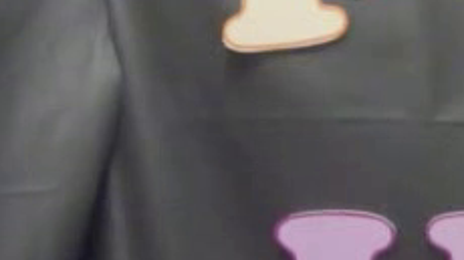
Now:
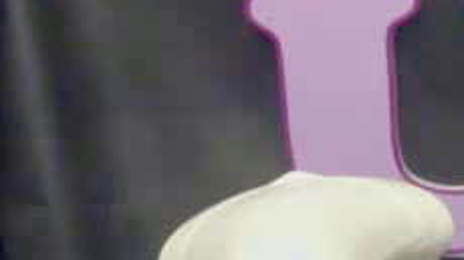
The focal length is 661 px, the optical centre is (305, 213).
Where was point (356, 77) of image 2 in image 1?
out of view
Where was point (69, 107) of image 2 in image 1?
out of view
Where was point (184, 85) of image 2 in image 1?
out of view
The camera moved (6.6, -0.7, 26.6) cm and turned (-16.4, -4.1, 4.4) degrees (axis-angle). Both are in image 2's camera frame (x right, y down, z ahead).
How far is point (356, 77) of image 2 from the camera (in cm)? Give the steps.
Match in image 1: out of view, so can't triangulate
Estimated depth ≈ 56.0 cm
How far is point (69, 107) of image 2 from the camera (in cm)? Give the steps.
Match in image 1: out of view, so can't triangulate
Estimated depth ≈ 54.9 cm
